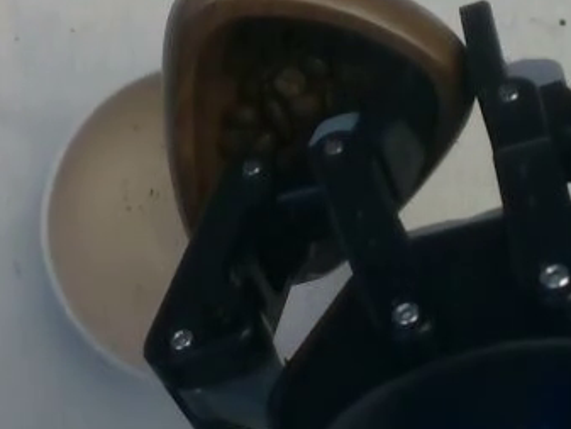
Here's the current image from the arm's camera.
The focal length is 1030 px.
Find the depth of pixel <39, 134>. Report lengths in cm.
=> 41.1 cm.
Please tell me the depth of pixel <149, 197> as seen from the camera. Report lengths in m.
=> 0.414 m.
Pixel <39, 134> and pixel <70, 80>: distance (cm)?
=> 2.5 cm.
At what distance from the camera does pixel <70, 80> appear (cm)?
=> 40.9 cm.
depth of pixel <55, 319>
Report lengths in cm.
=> 42.3 cm.
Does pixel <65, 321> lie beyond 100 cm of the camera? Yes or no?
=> No.
